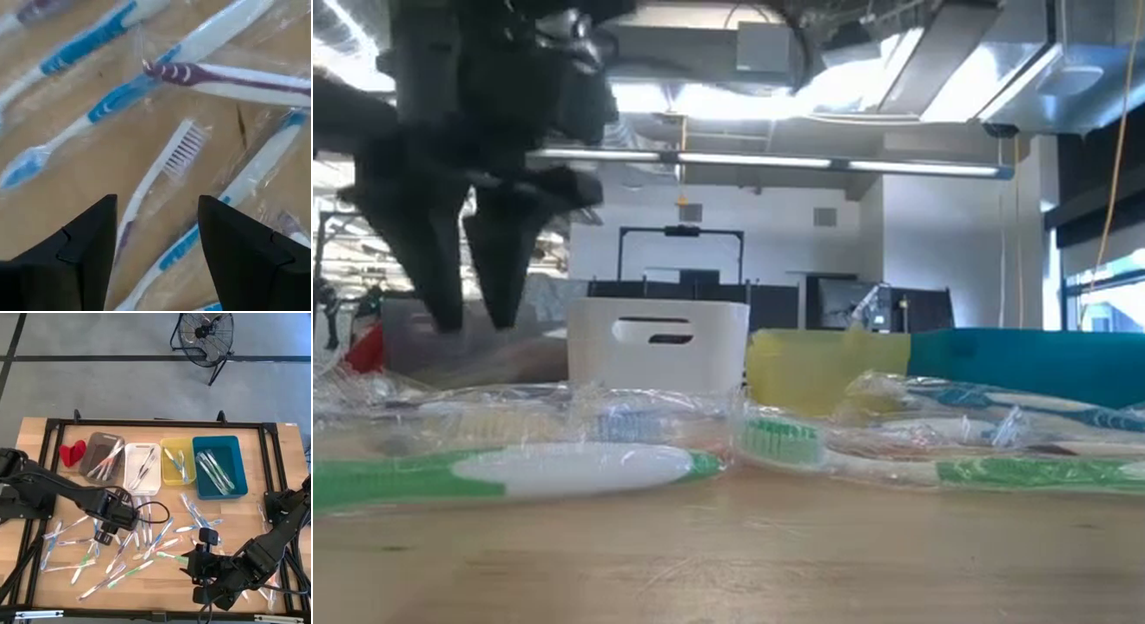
Are my fingertips within 3 cm of the bare-looking white brush @ (154, 173)?
Options: Yes | No
-> No
